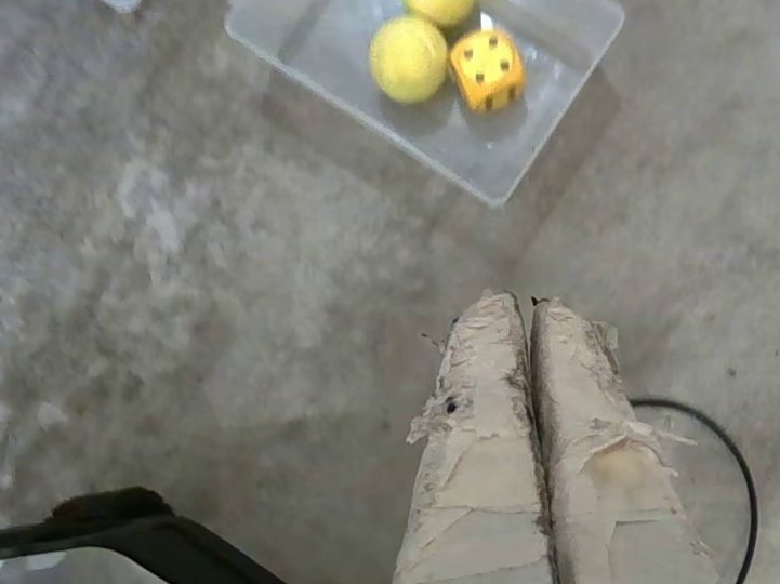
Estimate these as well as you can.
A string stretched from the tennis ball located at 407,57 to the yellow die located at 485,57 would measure 6.3 centimetres.
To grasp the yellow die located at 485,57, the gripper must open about 5.4 centimetres.
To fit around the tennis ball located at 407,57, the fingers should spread 6.3 centimetres.
